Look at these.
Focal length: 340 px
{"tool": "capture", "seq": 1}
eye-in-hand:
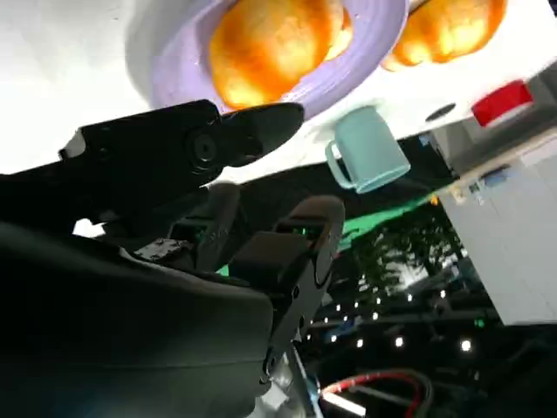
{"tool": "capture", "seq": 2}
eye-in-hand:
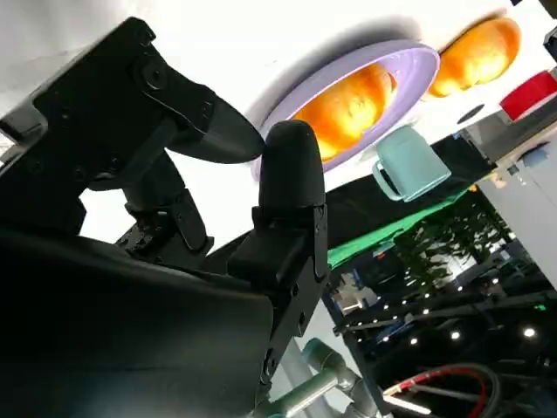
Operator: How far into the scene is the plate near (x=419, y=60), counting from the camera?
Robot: 11.9 in
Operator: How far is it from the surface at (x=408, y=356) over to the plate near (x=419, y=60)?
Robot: 181.3 in
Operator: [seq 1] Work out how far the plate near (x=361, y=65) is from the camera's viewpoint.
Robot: 12.1 in
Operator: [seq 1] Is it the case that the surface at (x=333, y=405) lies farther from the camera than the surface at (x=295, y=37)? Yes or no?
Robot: yes
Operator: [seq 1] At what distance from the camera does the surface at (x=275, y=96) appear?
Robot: 9.1 in
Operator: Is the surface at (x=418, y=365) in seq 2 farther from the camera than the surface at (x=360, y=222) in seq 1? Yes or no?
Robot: yes
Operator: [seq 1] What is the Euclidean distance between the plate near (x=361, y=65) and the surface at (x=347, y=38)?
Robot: 3.1 in
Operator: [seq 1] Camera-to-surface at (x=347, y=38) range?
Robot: 9.2 in
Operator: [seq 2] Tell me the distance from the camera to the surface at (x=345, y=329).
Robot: 34.3 in
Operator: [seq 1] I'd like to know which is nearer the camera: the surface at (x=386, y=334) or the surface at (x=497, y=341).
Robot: the surface at (x=497, y=341)
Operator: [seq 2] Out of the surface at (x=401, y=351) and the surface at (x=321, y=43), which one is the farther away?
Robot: the surface at (x=401, y=351)
